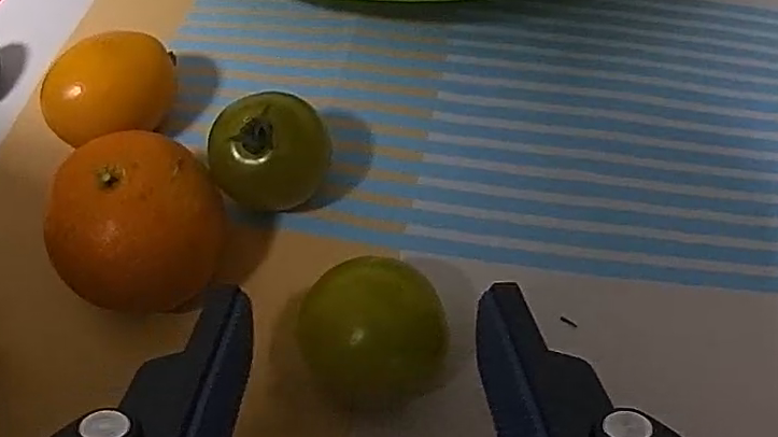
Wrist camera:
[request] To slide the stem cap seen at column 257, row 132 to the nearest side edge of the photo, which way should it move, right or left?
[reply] left
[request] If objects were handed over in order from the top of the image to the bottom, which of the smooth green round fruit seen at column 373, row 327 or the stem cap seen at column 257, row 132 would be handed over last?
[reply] the smooth green round fruit
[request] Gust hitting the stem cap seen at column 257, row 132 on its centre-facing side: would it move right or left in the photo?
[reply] left
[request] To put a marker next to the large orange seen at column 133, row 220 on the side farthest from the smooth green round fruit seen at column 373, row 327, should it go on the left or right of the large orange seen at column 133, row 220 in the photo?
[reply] left
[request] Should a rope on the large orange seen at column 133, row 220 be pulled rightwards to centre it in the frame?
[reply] yes
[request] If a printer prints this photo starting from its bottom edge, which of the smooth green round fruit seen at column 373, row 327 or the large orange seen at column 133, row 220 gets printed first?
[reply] the smooth green round fruit
